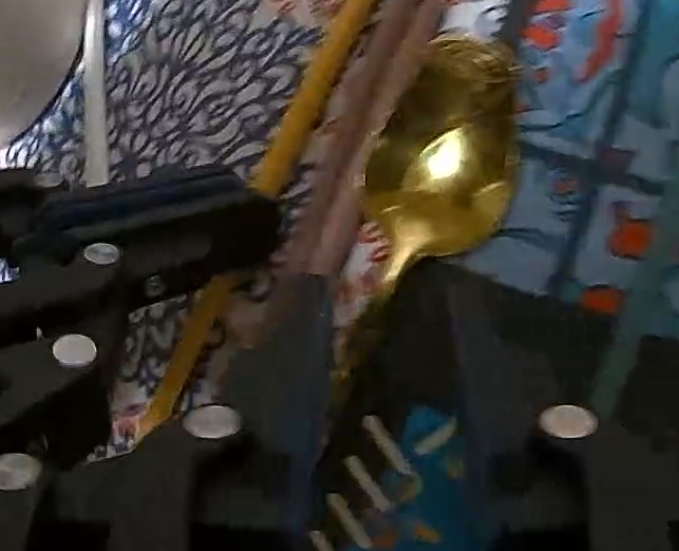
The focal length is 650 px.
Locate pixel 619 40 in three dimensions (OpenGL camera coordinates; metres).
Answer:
(0.066, 0.053, -0.135)

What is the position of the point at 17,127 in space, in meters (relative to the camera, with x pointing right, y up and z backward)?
(-0.113, 0.047, -0.204)

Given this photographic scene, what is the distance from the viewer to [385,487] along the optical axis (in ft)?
0.46

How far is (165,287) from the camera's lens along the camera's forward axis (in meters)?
0.13

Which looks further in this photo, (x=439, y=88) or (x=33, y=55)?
(x=33, y=55)

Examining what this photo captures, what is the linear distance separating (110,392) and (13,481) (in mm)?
29

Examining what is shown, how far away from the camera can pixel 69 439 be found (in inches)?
3.67

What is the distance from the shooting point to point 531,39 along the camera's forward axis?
144 millimetres

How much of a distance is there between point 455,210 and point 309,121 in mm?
48

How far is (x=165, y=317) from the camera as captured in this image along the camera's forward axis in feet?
0.56

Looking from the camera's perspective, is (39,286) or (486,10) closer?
(39,286)

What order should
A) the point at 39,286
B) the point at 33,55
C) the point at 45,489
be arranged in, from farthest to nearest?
1. the point at 33,55
2. the point at 39,286
3. the point at 45,489

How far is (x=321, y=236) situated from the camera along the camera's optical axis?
0.16 meters

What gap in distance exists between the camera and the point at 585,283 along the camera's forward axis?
0.427ft

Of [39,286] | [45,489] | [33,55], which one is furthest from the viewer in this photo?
[33,55]

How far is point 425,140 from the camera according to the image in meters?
0.13

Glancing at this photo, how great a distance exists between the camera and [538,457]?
0.262ft

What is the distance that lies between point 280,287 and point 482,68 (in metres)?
0.07

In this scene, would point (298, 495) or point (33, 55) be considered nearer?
point (298, 495)

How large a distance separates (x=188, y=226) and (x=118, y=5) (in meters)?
0.12

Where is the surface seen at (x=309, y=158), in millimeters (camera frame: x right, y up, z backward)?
(-7, 29, -161)

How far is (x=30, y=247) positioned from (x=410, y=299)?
0.08m

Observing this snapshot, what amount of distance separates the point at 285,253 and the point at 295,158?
0.080 ft
